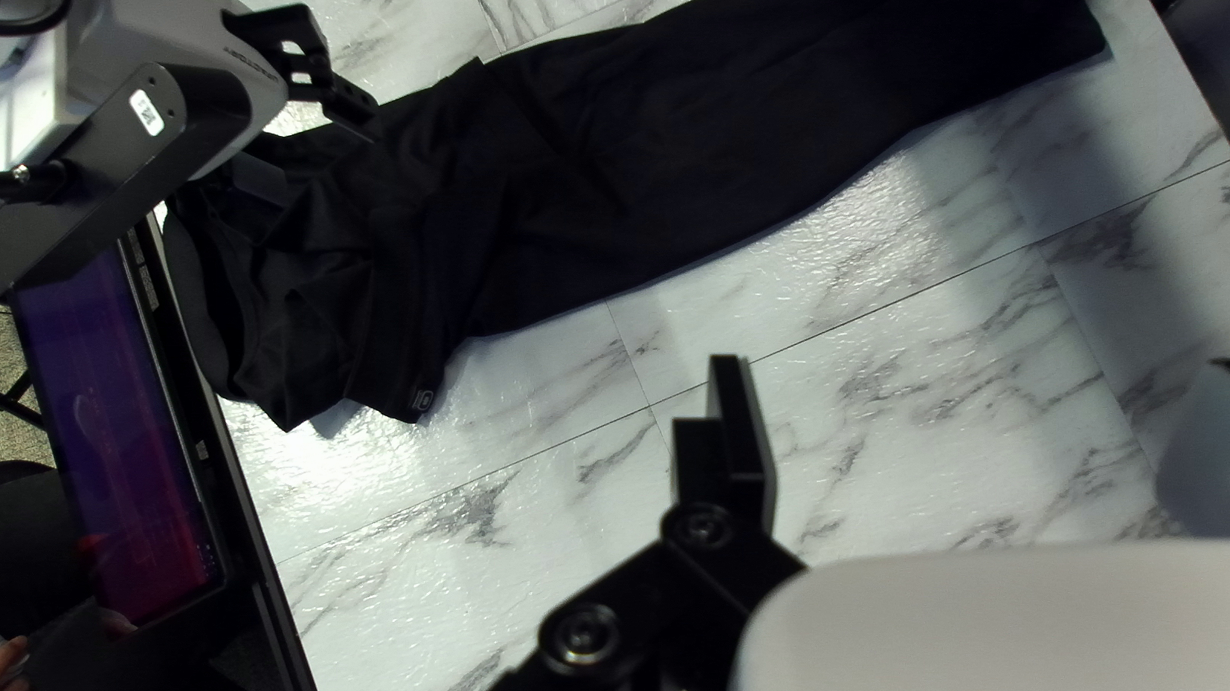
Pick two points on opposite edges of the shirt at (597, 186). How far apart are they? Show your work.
Actual span: about 69.4 cm
Endpoints: (200, 328), (1090, 12)
Apparent span = sqrt((1090 - 200)^2 + (328 - 12)^2) = 944 px
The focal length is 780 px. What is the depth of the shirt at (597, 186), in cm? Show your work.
Distance from the camera = focal length * actual span / apparent span = 780 * 69.4 / 944 = 57.3 cm
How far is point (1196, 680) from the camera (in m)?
0.066
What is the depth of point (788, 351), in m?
0.577
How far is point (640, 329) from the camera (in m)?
0.588
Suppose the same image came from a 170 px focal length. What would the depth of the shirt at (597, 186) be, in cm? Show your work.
Distance from the camera = focal length * actual span / apparent span = 170 * 69.4 / 944 = 12.5 cm
